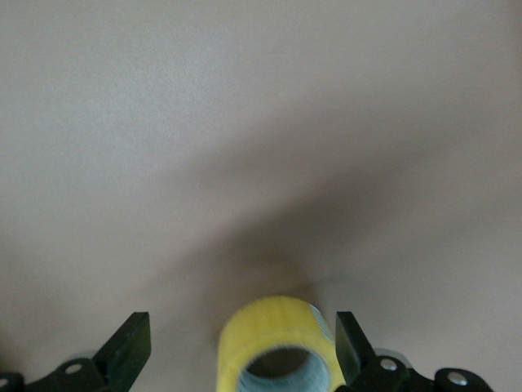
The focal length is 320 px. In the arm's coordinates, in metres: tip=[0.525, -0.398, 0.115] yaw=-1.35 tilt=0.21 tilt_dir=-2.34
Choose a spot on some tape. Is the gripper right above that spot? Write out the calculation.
Tape: at (272, 324)
Going straight down, the gripper lands at: (235, 237)
Offset right in the picture ≈ 0.025 m
Offset up in the picture ≈ -0.060 m
Picture right, in the arm's axes = (cos(yaw), sin(yaw)) = (cos(-1.35), sin(-1.35)) = (0.219, -0.976)
Picture up, in the arm's axes = (-sin(yaw), cos(yaw)) = (0.976, 0.219)
Move = offset right × picture right + offset up × picture up = 0.025 × (0.219, -0.976) + (-0.060) × (0.976, 0.219) = (-0.053, -0.038) m
New position = tip + move = (0.525, -0.398) + (-0.053, -0.038) = (0.472, -0.436) m
Distance to move = √((-0.053)² + (-0.038)²) = 0.065 m
Lined up (within 0.02 m)? 0.065 ≥ 0.02, so no
